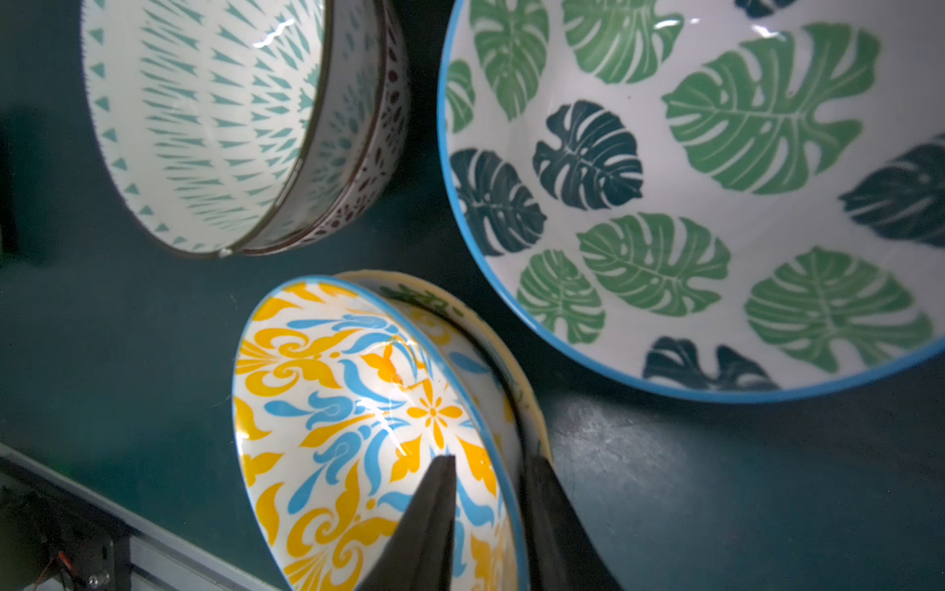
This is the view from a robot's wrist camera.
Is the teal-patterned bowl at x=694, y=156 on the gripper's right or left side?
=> To line up with the teal-patterned bowl at x=694, y=156, the gripper must shift right.
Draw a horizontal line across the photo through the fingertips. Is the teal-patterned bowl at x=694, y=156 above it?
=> Yes.
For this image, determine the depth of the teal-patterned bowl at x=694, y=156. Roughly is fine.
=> In this image, the depth of the teal-patterned bowl at x=694, y=156 is roughly 0.11 m.
